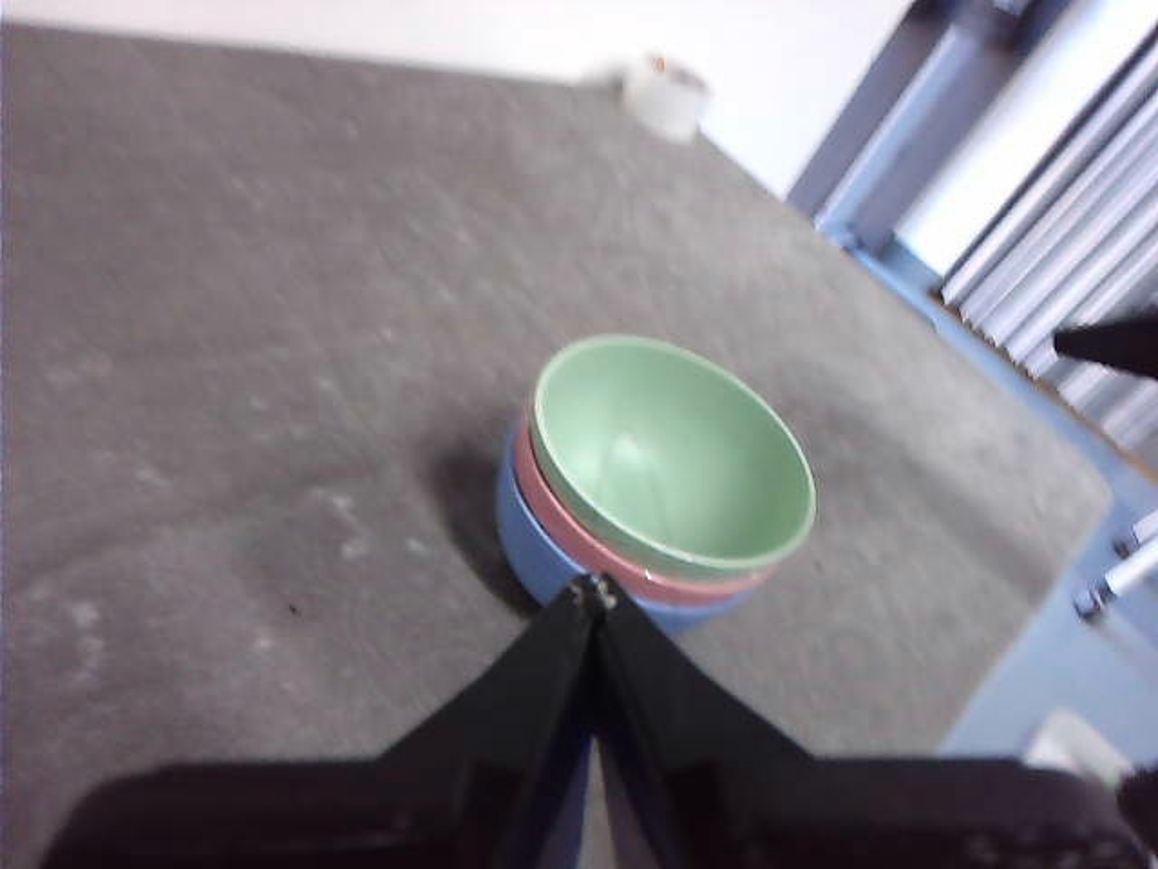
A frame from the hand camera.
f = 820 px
1. Output the position of the small white roll relative to the camera: x, y, z in millimeters, axes x right, y down, z forward.
[89, -431, 1053]
